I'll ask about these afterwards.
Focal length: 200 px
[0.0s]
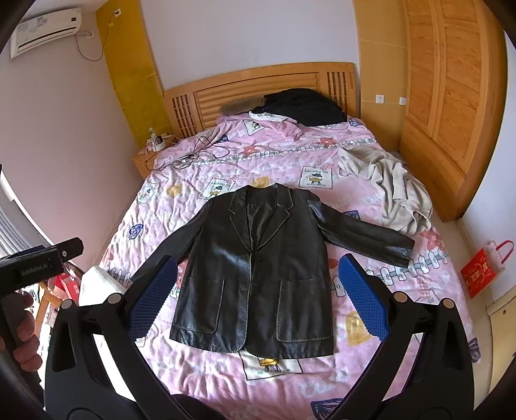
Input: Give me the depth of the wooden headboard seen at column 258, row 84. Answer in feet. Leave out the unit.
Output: 5.0
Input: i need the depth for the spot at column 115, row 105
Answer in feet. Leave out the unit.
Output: 5.3
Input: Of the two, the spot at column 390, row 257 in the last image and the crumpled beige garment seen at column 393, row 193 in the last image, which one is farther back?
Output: crumpled beige garment seen at column 393, row 193 in the last image
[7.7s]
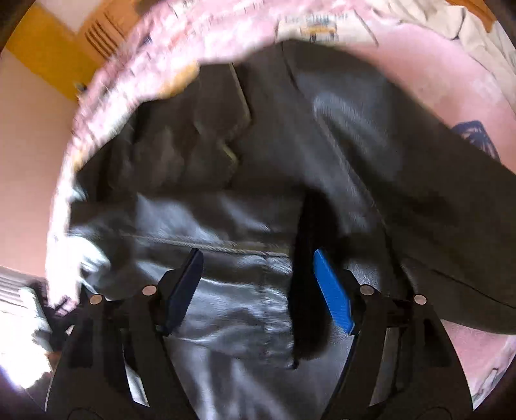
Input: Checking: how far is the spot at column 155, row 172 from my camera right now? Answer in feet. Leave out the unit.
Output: 0.9
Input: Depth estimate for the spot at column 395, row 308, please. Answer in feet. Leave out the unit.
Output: 0.2
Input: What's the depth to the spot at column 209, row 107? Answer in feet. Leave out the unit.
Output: 0.8
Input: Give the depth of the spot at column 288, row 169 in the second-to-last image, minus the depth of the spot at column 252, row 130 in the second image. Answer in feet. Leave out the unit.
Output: 3.0
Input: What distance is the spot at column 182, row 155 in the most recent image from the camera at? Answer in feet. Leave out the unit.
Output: 0.8
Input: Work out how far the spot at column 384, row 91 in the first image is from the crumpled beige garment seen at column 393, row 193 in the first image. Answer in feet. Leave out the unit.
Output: 4.2
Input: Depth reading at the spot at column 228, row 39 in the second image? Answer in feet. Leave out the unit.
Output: 1.2
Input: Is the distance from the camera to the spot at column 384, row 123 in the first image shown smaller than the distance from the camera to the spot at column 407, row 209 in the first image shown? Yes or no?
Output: no
